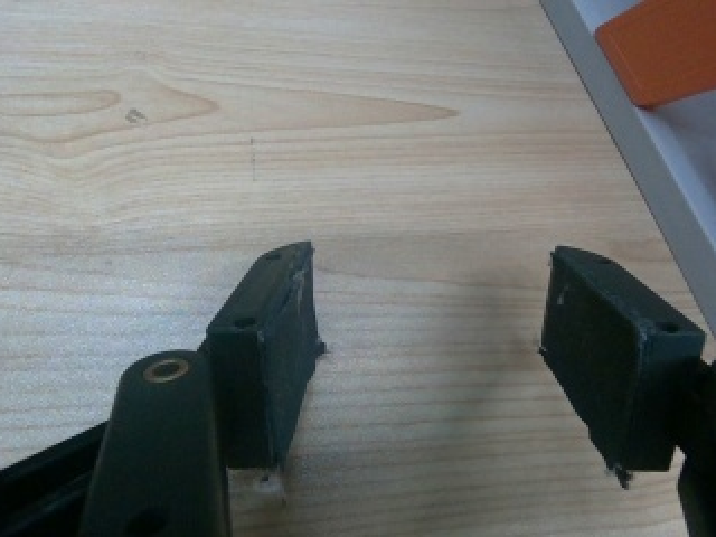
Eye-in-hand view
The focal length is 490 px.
Between point (679,511) and point (218,146), the nearer to the camera turns out to be point (679,511).
Between point (159,115) and point (121,251), the nearer to the camera turns out to be point (121,251).
Between point (338,307) and point (535,66), the object deeper in the scene is point (535,66).
Point (368,66) is at a depth of 158 millimeters.
Between point (338,307) and point (679,511), the distance is 85 millimeters.
